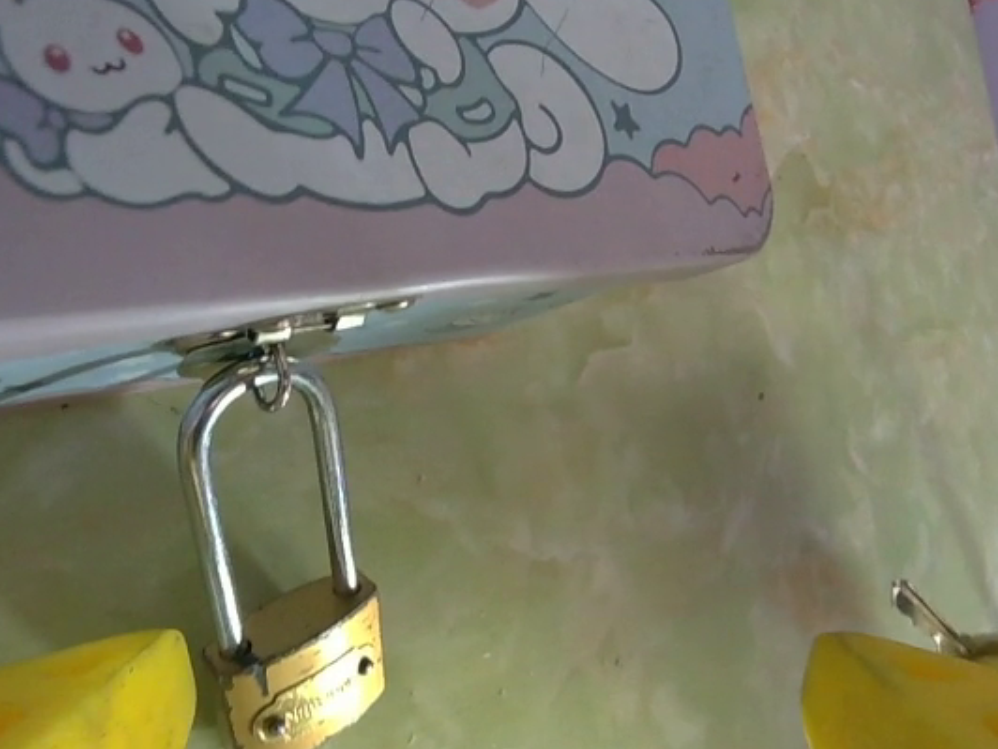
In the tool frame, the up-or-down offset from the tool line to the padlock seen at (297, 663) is 2.4cm down.
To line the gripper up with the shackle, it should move 3.4cm to the left and 2.6cm up.
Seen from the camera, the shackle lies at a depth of 9.8cm.
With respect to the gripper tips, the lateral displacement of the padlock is 3.2cm to the left.
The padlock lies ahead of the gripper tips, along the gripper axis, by 1.3cm.
